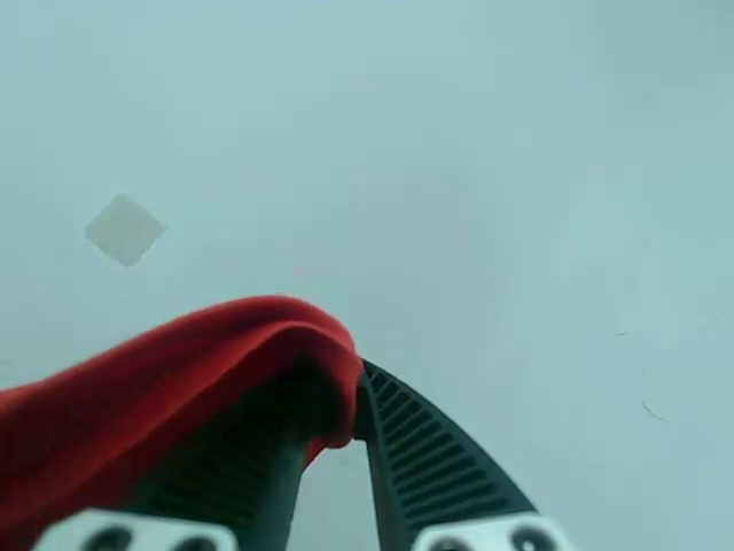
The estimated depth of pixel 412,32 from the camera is 41.8cm.
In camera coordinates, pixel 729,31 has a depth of 43.9cm.
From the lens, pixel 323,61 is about 41.1cm away.
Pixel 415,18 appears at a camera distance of 41.8cm.
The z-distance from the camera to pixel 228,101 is 40.4cm.
